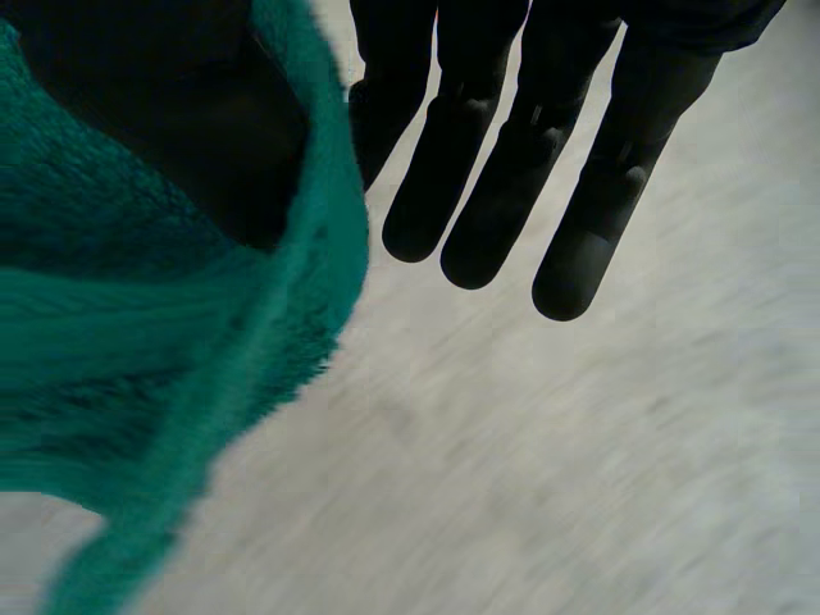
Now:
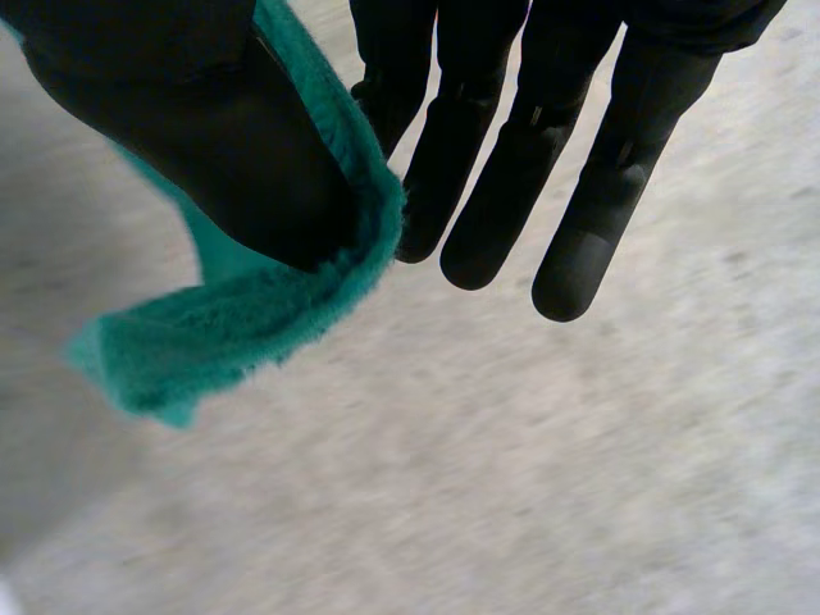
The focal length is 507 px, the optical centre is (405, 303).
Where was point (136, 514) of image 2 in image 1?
out of view
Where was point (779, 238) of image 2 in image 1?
[683, 389]
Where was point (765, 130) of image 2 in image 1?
[651, 289]
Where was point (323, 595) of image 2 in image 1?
out of view
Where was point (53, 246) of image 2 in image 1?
out of view
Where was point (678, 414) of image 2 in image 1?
[621, 588]
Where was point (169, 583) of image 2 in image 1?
out of view
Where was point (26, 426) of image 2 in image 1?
out of view
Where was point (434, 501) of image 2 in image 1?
out of view
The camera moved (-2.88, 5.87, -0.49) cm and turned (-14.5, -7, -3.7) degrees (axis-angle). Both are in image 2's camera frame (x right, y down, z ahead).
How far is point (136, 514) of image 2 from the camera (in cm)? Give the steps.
Match in image 1: out of view, so can't triangulate
Depth by eye ≈ 49.1 cm
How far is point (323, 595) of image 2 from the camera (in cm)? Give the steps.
Match in image 1: out of view, so can't triangulate
Depth by eye ≈ 51.5 cm
